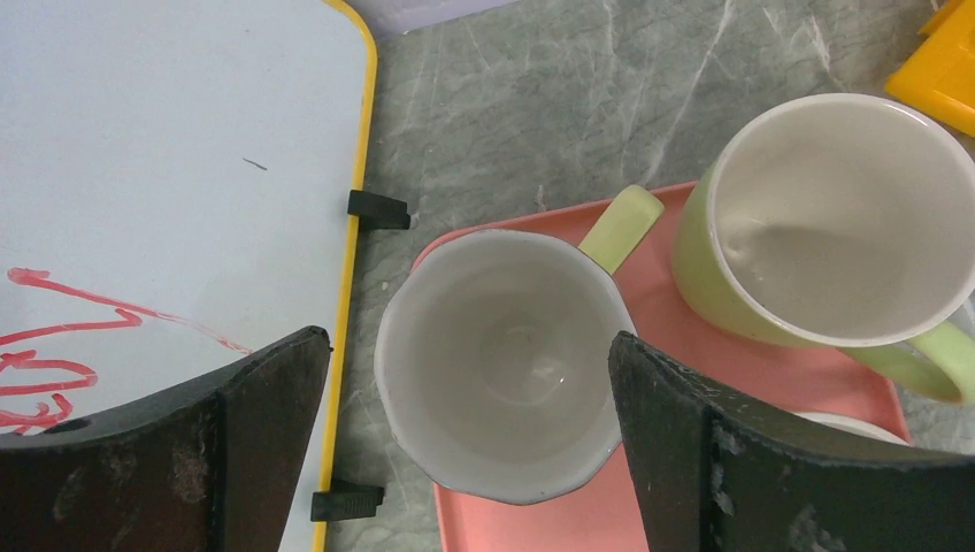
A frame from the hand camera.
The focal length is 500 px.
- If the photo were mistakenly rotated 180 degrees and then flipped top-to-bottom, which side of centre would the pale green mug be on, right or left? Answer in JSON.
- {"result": "left"}
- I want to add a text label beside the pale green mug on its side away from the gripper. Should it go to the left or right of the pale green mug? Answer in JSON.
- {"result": "right"}
